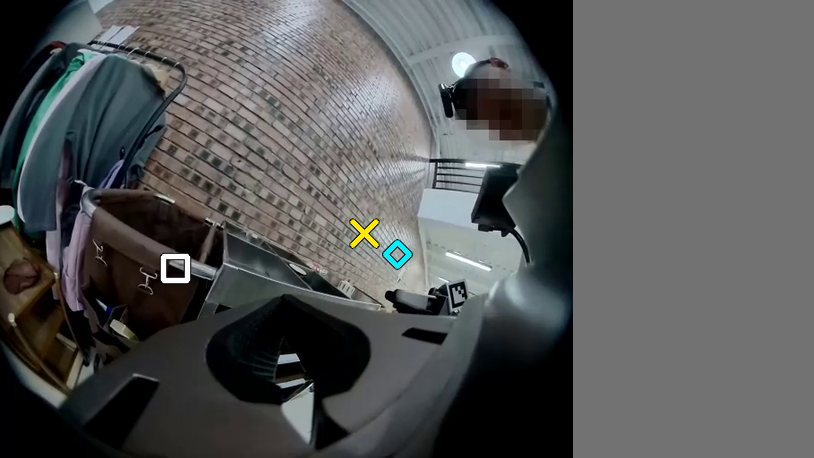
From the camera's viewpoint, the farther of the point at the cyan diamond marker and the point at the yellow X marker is the point at the cyan diamond marker.
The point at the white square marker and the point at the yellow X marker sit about 134.1 cm from each other.
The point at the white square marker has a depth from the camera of 17.8 cm.
